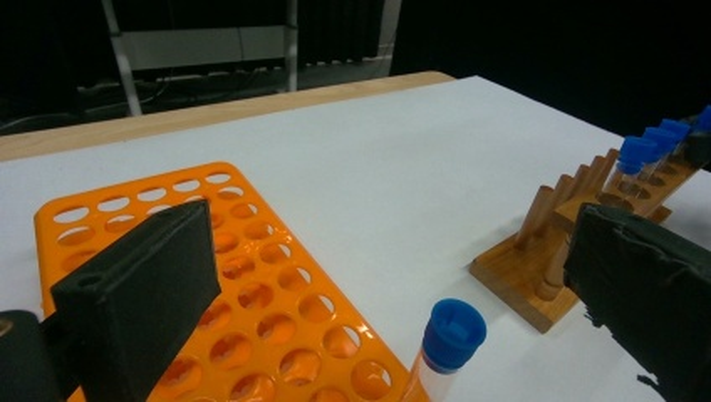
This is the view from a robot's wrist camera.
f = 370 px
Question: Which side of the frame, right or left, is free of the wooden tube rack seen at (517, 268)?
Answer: left

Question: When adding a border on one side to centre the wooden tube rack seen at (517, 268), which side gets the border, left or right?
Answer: right

